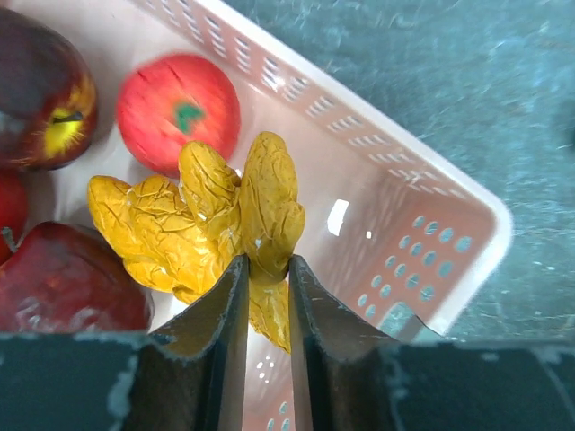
Question: Compared with the maroon apple at pixel (4, 85), is the pink basket at pixel (463, 211) closer to the camera?
a. No
b. Yes
Answer: a. No

Question: Compared with the dark red fruit at pixel (62, 279), is the spot at (419, 206) closer to the camera?
a. Yes
b. No
Answer: b. No

Question: Compared with the spot at (194, 41), is the red tomato at pixel (178, 100) closer to the camera?
a. Yes
b. No
Answer: a. Yes

